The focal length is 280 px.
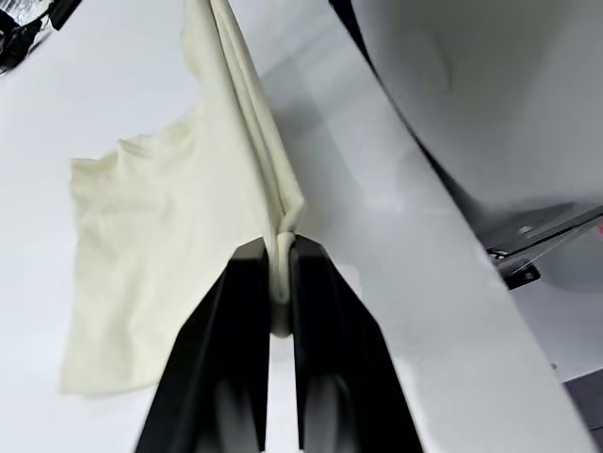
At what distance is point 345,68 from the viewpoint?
0.235m

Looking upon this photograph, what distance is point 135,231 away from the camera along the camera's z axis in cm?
25.6

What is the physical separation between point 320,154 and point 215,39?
117 mm

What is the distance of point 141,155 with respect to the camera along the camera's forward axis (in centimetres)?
27.6

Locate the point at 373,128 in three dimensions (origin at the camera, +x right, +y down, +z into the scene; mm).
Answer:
(54, -80, 207)

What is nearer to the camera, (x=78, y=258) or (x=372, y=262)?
(x=372, y=262)

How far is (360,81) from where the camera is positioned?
8.86 inches

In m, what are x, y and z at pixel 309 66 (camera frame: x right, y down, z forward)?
(0.009, -0.151, 0.252)

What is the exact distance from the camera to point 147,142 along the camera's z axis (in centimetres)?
27.9

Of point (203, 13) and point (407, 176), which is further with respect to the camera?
point (407, 176)

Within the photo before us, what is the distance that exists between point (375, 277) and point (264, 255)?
0.370 ft

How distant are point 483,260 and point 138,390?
245 millimetres

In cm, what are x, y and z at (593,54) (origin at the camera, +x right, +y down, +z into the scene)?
(9.1, -5.7, 8.5)

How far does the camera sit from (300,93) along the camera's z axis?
24.6 centimetres

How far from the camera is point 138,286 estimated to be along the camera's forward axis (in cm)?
23.5

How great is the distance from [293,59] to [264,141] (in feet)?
0.683

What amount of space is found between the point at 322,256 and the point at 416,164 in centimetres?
14.4

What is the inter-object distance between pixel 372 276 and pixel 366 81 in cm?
15.3

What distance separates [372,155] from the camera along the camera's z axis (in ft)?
0.658

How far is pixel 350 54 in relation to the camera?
23.8cm

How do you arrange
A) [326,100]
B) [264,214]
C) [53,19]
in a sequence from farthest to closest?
[53,19] > [326,100] > [264,214]

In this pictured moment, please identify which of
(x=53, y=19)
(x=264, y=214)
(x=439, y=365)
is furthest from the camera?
(x=53, y=19)
